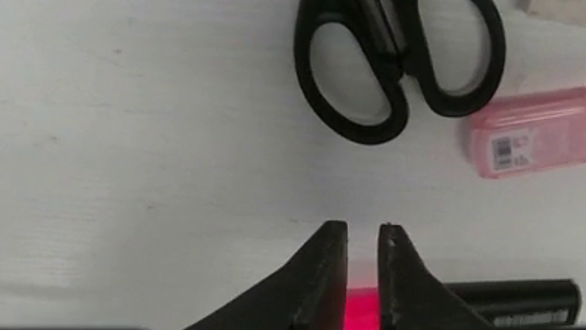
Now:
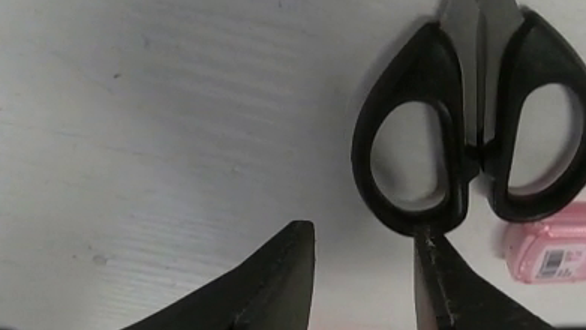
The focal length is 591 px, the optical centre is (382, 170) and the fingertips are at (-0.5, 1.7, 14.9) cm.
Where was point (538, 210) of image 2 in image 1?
[474, 103]
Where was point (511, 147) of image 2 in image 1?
[424, 49]
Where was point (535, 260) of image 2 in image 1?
[486, 151]
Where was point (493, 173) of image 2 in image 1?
[413, 72]
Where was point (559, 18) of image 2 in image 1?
out of view
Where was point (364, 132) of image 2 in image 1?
[299, 59]
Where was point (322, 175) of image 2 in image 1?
[289, 107]
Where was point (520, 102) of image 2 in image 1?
[414, 8]
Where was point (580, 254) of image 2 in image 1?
[527, 138]
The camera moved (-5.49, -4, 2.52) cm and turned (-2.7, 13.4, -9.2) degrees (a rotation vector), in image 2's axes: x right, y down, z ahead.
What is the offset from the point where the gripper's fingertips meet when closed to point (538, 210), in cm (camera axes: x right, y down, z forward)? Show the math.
In image 1: (474, 103)
Lens distortion: small
With the camera's turn undone = (474, 103) rotated by (2.7, -13.4, 9.2) degrees = (347, 80)
Disparity in x = 347 - 538 = -191 px
Pixels from centre = 347 - 382 = -35 px
Depth = (focal length * move right - pixels from centre * move ahead) / disparity = (591 * (-5.49) - (-35) * 2.52) / (-191) = (-3244.59 - (-88.2)) / (-191) = -3156.39 / (-191) = 16.5 cm
Right of the camera = (x - centre x) * depth / focal length = (538 - 382) * 16.5 / 591 = 4.4 cm
Down from the camera = (y - centre y) * depth / focal length = (210 - 170) * 16.5 / 591 = 1.1 cm
Offset = (right, down, depth) - fingertips = (4.4, 1.1, 16.5) - (-0.5, 1.7, 14.9) = (4.9, -0.6, 1.6) cm
Is that point where the fingertips would close? maybe
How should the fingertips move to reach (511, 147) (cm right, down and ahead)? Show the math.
In image 1: (424, 49)
Lens distortion: small
With the camera's turn undone = (424, 49) rotated by (2.7, -13.4, 9.2) degrees = (307, 16)
Disparity in x = 307 - 511 = -204 px
Pixels from centre = 307 - 382 = -75 px
Depth = (focal length * move right - pixels from centre * move ahead) / disparity = (591 * (-5.49) - (-75) * 2.52) / (-204) = (-3244.59 - (-189)) / (-204) = -3055.59 / (-204) = 15.0 cm
Right of the camera = (x - centre x) * depth / focal length = (511 - 382) * 15.0 / 591 = 3.3 cm
Down from the camera = (y - centre y) * depth / focal length = (147 - 170) * 15.0 / 591 = -0.6 cm
Offset = (right, down, depth) - fingertips = (3.3, -0.6, 15.0) - (-0.5, 1.7, 14.9) = (3.8, -2.3, 0.1) cm
Is that point where the fingertips would close? no
